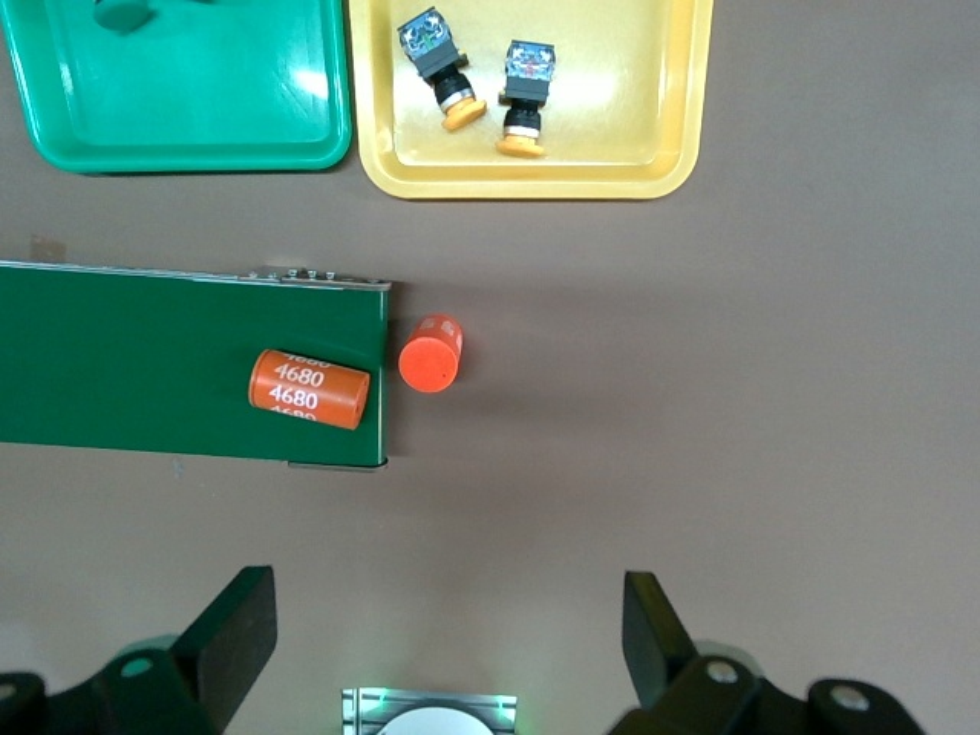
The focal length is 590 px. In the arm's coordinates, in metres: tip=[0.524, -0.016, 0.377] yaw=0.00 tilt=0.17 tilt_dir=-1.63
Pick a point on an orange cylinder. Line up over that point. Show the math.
Orange cylinder: pixel (297, 386)
Spot straight below the gripper: (480, 317)
Gap right in the picture ≈ -0.138 m
Gap up in the picture ≈ -0.033 m
Picture right, in the arm's axes = (cos(yaw), sin(yaw)) = (cos(0.00), sin(0.00)) = (1.000, 0.000)
Picture up, in the arm's axes = (-sin(yaw), cos(yaw)) = (0.000, 1.000)
Move = gap right × picture right + gap up × picture up = -0.138 × (1.000, 0.000) + (-0.033) × (0.000, 1.000) = (-0.138, -0.033) m
New position = tip + move = (0.524, -0.016) + (-0.138, -0.033) = (0.386, -0.049) m
Length of the move = √((-0.138)² + (-0.033)²) = 0.142 m
Lined up before moving (within 0.02 m)? 0.142 ≥ 0.02, so no
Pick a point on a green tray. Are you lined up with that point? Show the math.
Green tray: pixel (120, 359)
Spot straight below the gripper: (480, 317)
Gap right in the picture ≈ -0.286 m
Gap up in the picture ≈ -0.015 m
Picture right, in the arm's axes = (cos(yaw), sin(yaw)) = (cos(0.00), sin(0.00)) = (1.000, 0.000)
Picture up, in the arm's axes = (-sin(yaw), cos(yaw)) = (0.000, 1.000)
Move = gap right × picture right + gap up × picture up = -0.286 × (1.000, 0.000) + (-0.015) × (0.000, 1.000) = (-0.286, -0.015) m
New position = tip + move = (0.524, -0.016) + (-0.286, -0.015) = (0.238, -0.031) m
Length of the move = √((-0.286)² + (-0.015)²) = 0.286 m
Lined up (within 0.02 m)? 0.286 ≥ 0.02, so no
